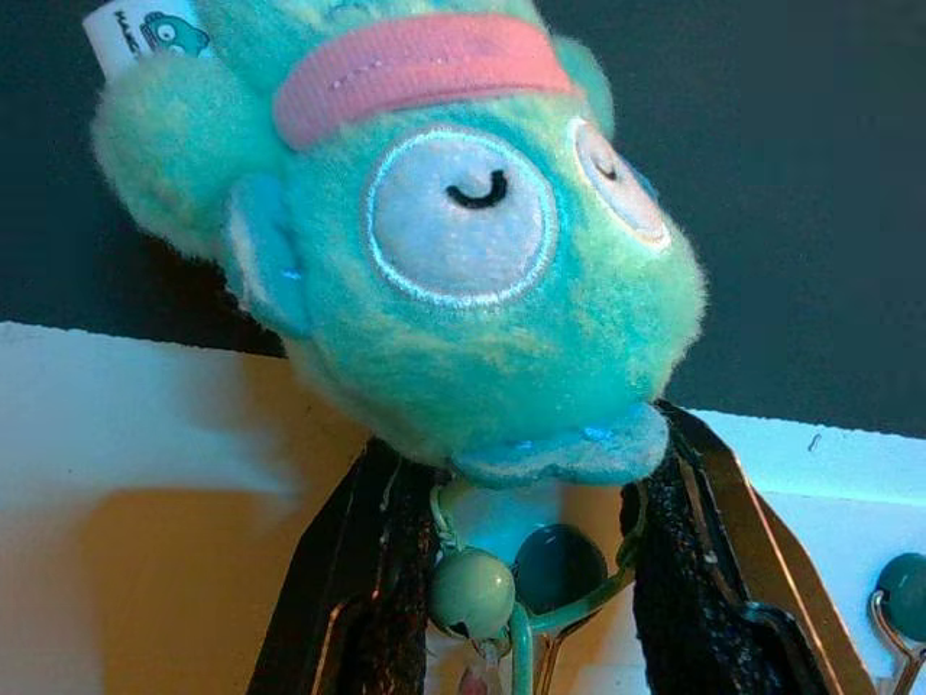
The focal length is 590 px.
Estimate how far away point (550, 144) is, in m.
0.071
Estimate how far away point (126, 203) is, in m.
0.081
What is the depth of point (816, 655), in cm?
6.3
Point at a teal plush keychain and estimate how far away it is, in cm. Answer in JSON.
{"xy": [434, 248], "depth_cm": 6.8}
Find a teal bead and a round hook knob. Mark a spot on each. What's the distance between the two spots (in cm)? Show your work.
Teal bead: pixel (470, 594), depth ≈ 8.8 cm
Round hook knob: pixel (560, 563), depth ≈ 10.5 cm
Offset in the image plane ≈ 1.6 cm
Depth offset = 10.5 − 8.8 = 1.7 cm
Straight-line distance = √(offset in the image plane² + depth offset²) = √(1.6² + 1.7²) = 2.3 cm
